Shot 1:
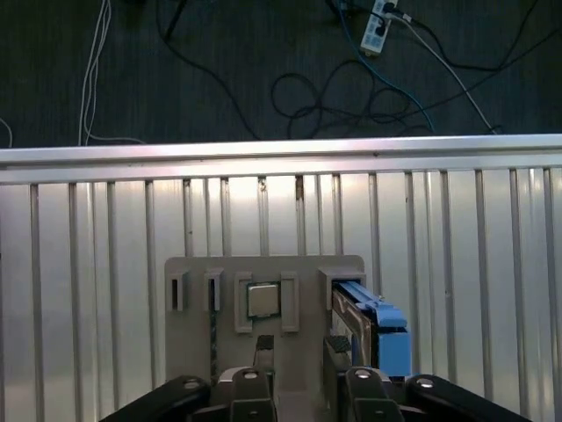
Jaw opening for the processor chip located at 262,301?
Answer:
31 mm.
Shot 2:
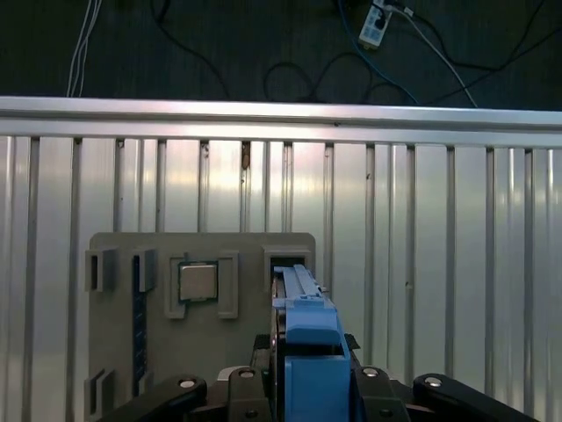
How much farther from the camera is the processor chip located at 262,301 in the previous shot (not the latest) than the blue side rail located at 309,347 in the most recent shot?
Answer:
234 mm.
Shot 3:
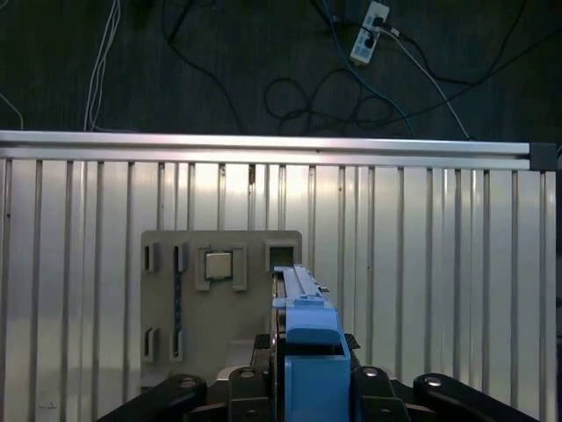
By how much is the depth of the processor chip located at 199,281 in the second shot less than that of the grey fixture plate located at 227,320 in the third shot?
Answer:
137 mm.
